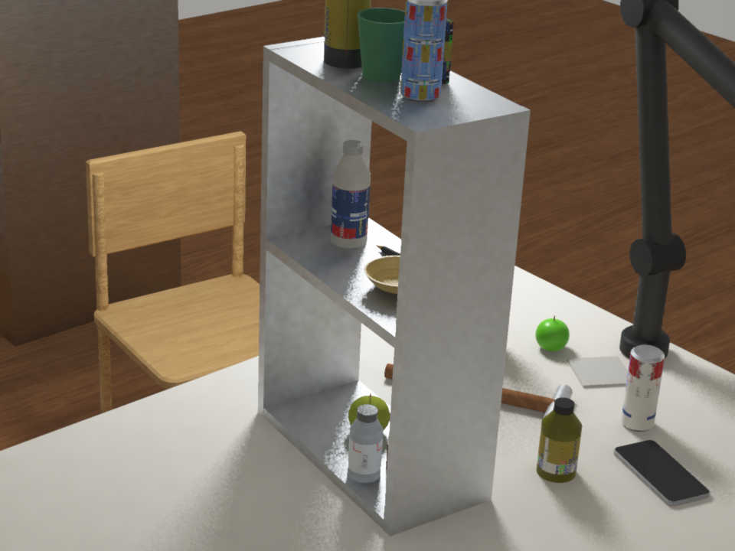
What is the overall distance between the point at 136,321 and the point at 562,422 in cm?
164.1

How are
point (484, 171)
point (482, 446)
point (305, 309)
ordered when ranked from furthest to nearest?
point (305, 309) → point (482, 446) → point (484, 171)

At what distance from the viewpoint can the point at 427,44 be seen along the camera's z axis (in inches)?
74.45

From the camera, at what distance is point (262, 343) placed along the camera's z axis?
7.589 feet

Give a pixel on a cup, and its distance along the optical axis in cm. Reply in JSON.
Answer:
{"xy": [381, 43], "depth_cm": 196.2}

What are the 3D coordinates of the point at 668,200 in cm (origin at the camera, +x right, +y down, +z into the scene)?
(50.6, -12.7, 249.7)

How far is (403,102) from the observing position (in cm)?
192.4

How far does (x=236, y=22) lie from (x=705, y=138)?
8.088ft

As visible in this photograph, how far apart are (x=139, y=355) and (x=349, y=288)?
146.4 centimetres

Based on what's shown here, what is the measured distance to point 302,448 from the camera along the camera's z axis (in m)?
2.275

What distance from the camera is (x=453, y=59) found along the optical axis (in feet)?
23.048

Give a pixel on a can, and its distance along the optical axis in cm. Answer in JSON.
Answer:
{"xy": [642, 388], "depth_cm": 234.0}

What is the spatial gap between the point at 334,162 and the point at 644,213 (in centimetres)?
58.4

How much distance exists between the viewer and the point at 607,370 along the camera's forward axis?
2.545m

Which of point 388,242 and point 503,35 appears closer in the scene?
point 388,242

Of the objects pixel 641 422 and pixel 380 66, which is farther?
pixel 641 422

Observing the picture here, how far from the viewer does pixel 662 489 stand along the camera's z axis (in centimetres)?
222.2

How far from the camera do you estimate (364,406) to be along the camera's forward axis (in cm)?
216.4

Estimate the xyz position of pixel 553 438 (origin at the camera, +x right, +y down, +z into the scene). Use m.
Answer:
(0.276, 0.243, 2.209)
